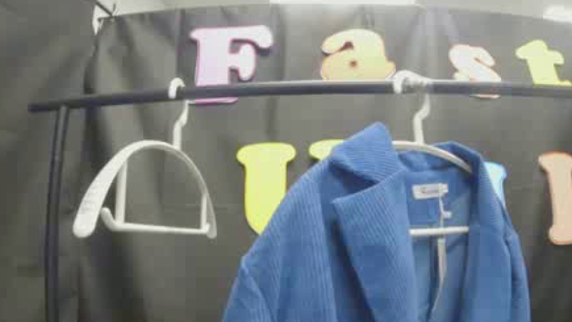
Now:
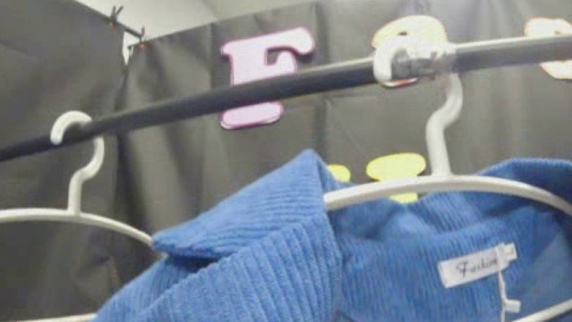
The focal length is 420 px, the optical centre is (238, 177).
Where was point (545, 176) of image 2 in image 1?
[465, 156]
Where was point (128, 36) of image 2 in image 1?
[98, 9]
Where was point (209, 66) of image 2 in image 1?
[176, 47]
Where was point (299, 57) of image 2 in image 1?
[259, 50]
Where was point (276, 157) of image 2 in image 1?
[232, 132]
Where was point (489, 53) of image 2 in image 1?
[446, 86]
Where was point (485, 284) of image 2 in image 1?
[434, 198]
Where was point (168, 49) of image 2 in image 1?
[139, 27]
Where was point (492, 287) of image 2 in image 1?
[437, 200]
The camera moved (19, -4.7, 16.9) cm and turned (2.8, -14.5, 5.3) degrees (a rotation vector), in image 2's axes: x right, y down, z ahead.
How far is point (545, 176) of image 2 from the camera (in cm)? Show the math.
Match in image 1: (465, 156)
Lens distortion: too large to triangulate
Estimated depth ≈ 20.9 cm
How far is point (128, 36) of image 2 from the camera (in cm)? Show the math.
Match in image 1: (98, 9)
Lens distortion: too large to triangulate
Estimated depth ≈ 148.2 cm
